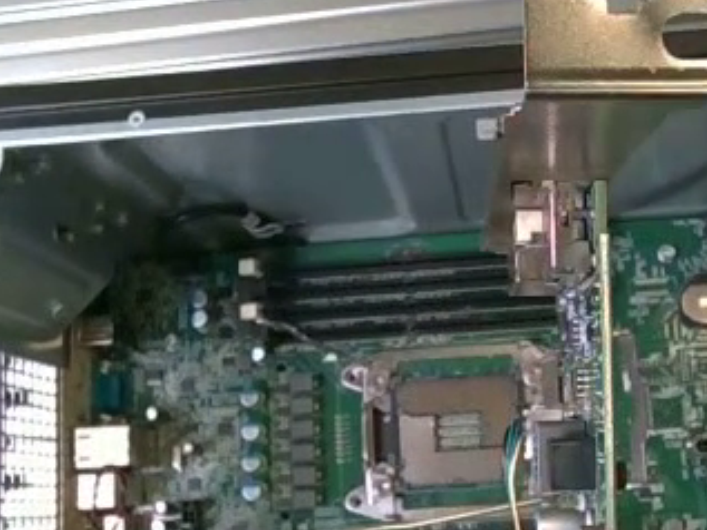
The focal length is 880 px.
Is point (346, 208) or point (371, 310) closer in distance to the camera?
point (346, 208)

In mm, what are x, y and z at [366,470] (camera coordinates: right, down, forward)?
(6, 91, 382)

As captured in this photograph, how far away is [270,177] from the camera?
333 millimetres

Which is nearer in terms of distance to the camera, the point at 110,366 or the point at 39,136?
the point at 39,136

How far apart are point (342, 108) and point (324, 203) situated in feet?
0.325

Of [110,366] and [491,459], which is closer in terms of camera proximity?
[491,459]

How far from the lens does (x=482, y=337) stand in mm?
391

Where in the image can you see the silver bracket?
(614,36)

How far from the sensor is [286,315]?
409mm

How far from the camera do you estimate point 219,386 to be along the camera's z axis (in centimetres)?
41.0

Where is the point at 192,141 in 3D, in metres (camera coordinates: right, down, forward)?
(-0.049, -0.038, 0.290)

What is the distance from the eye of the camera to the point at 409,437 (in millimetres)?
384

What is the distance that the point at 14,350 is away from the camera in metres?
0.355

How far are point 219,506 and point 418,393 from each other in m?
0.102

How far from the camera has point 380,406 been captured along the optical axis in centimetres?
39.1

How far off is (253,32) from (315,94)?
0.220 m

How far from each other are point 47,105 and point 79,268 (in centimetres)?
9.1

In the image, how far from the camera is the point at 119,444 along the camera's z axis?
0.381m
